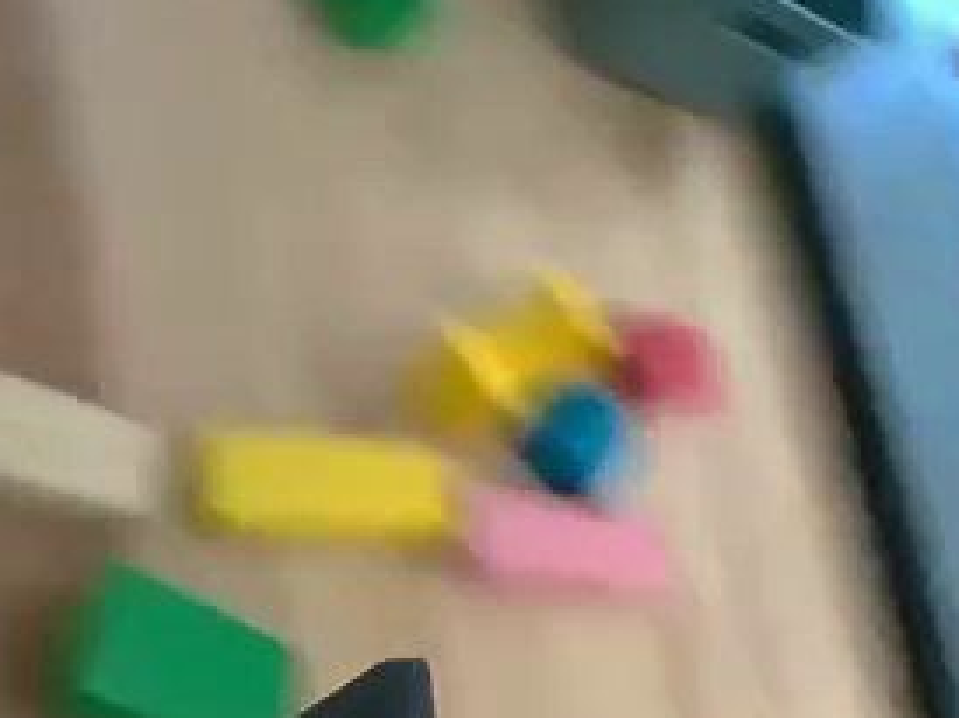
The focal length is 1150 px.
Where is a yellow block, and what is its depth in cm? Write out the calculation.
Pixel: (285, 485)
Endpoints: (323, 538), (327, 437)
Apparent span = sqrt((327 - 323)^2 + (538 - 437)^2) = 101 px
True span: about 2.7 cm
Depth = focal length * true span / apparent span = 1150 * 2.7 / 101 = 30.7 cm
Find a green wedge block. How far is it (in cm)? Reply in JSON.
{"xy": [176, 670], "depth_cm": 25.0}
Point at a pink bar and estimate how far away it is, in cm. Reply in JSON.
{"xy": [544, 544], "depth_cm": 34.5}
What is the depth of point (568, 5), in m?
0.448
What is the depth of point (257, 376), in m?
0.309
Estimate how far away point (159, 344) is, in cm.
29.2
